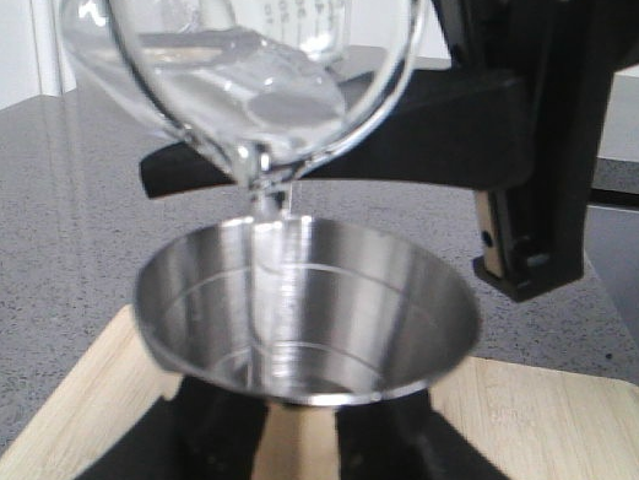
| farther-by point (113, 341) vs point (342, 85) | 205 millimetres |
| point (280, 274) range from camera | 109 millimetres |
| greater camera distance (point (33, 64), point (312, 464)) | Point (33, 64) |
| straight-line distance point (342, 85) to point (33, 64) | 785 millimetres |
